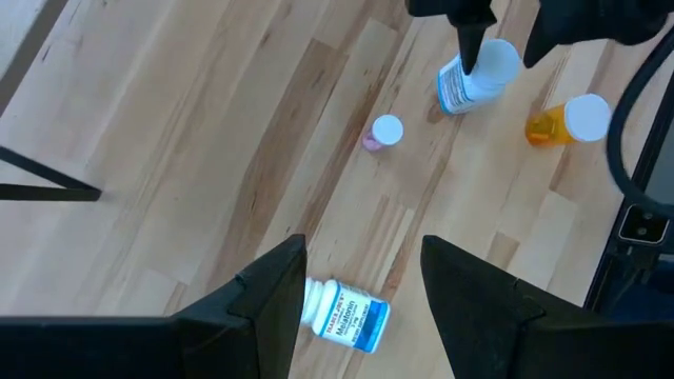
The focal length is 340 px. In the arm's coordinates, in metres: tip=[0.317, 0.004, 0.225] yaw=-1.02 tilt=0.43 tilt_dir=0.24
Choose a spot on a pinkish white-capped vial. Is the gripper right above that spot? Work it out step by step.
Pinkish white-capped vial: pixel (382, 137)
Going straight down, the gripper lands at: (317, 225)
Offset right in the image ≈ 0.051 m
Offset up in the image ≈ 0.078 m
Image right, in the arm's axes = (cos(yaw), sin(yaw)) = (cos(-1.02), sin(-1.02)) = (0.523, -0.852)
Image up, in the arm's axes = (-sin(yaw), cos(yaw)) = (0.852, 0.523)
Move = offset right × image right + offset up × image up = 0.051 × (0.523, -0.852) + 0.078 × (0.852, 0.523) = (0.093, -0.003) m
Goal = tip + move = (0.317, 0.004) + (0.093, -0.003) = (0.410, 0.001) m
Length of the move = √(0.093² + (-0.003)²) = 0.093 m
Lined up (within 0.02 m)? 0.093 ≥ 0.02, so no
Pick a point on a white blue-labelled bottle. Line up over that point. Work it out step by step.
White blue-labelled bottle: pixel (344, 315)
Going straight down, the gripper lands at: (317, 225)
Offset right in the image ≈ 0.022 m
Offset up in the image ≈ -0.080 m
Image right, in the arm's axes = (cos(yaw), sin(yaw)) = (cos(-1.02), sin(-1.02)) = (0.523, -0.852)
Image up, in the arm's axes = (-sin(yaw), cos(yaw)) = (0.852, 0.523)
Move = offset right × image right + offset up × image up = 0.022 × (0.523, -0.852) + (-0.080) × (0.852, 0.523) = (-0.057, -0.061) m
Goal = tip + move = (0.317, 0.004) + (-0.057, -0.061) = (0.260, -0.057) m
Length of the move = √((-0.057)² + (-0.061)²) = 0.083 m
Already lined up (within 0.02 m)? 0.083 ≥ 0.02, so no
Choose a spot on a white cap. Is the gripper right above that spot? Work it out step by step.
White cap: pixel (586, 110)
Going straight down, the gripper lands at: (317, 225)
Offset right in the image ≈ 0.249 m
Offset up in the image ≈ 0.110 m
Image right, in the arm's axes = (cos(yaw), sin(yaw)) = (cos(-1.02), sin(-1.02)) = (0.523, -0.852)
Image up, in the arm's axes = (-sin(yaw), cos(yaw)) = (0.852, 0.523)
Move = offset right × image right + offset up × image up = 0.249 × (0.523, -0.852) + 0.110 × (0.852, 0.523) = (0.224, -0.155) m
Goal = tip + move = (0.317, 0.004) + (0.224, -0.155) = (0.541, -0.151) m
Length of the move = √(0.224² + (-0.155)²) = 0.272 m
Lined up (within 0.02 m)? 0.272 ≥ 0.02, so no
